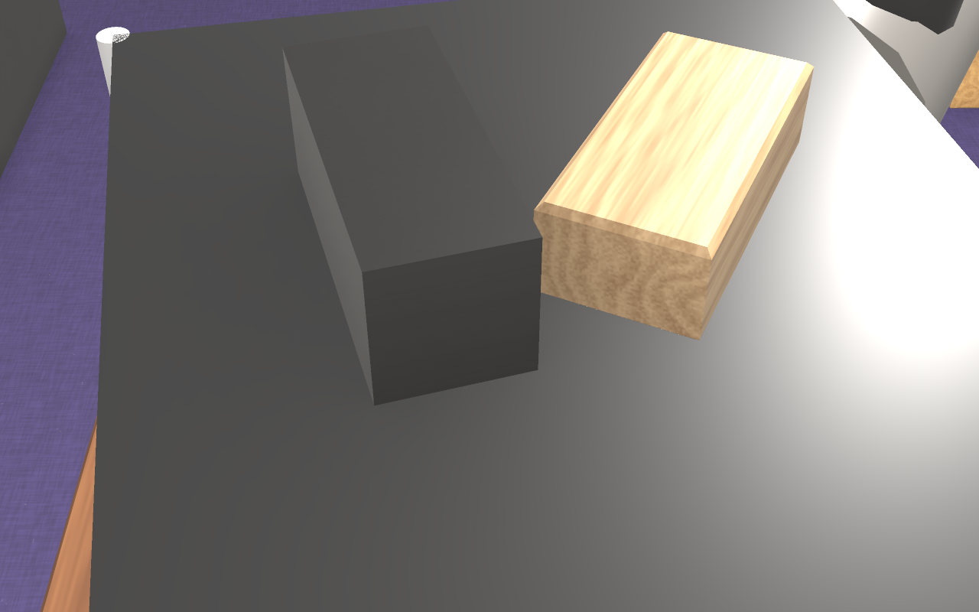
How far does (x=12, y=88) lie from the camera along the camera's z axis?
1966mm

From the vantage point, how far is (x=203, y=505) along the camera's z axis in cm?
20.7

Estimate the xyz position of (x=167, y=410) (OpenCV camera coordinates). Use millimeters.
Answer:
(-58, 19, 223)

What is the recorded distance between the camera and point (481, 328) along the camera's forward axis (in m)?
0.219

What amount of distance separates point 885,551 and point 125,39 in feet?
0.750

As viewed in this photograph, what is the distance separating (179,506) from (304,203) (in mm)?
85

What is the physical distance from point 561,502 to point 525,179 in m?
0.092

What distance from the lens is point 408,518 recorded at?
0.205 m

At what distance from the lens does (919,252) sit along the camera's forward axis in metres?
0.256

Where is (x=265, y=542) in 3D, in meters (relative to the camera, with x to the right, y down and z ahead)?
(-0.037, 0.038, 0.201)

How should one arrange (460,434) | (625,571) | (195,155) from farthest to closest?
1. (195,155)
2. (460,434)
3. (625,571)

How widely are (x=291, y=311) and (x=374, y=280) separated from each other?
4.3 centimetres

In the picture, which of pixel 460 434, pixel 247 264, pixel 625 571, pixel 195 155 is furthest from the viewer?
pixel 195 155

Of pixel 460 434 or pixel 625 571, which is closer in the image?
pixel 625 571

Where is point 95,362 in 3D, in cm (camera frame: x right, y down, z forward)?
(-51.3, 7.3, 160.9)

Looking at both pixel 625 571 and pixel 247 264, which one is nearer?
pixel 625 571

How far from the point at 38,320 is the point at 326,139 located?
1.551 m

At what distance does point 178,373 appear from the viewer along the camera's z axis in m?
0.230

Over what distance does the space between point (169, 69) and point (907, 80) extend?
246 mm

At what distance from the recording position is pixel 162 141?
0.287 meters

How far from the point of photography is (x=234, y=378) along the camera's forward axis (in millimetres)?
229

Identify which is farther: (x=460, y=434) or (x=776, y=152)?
(x=776, y=152)

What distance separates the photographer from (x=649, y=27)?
1.072 ft
